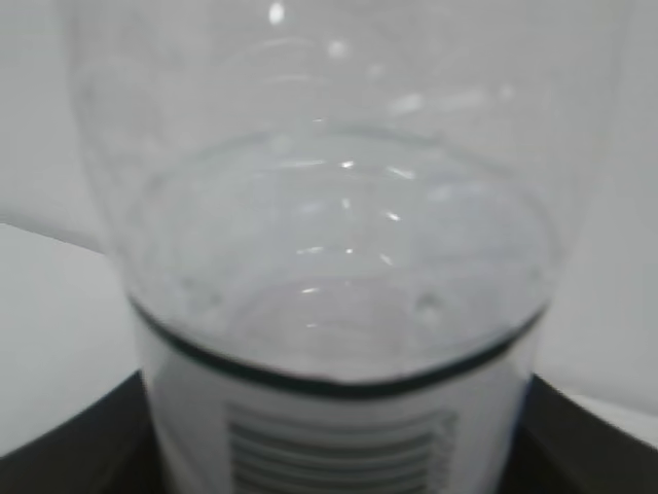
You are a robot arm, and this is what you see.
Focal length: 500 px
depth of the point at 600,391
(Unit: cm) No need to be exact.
41
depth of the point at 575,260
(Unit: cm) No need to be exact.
37
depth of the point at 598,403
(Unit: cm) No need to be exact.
40
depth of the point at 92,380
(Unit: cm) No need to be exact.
39
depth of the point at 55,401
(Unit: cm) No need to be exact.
37
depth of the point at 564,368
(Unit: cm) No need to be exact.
41
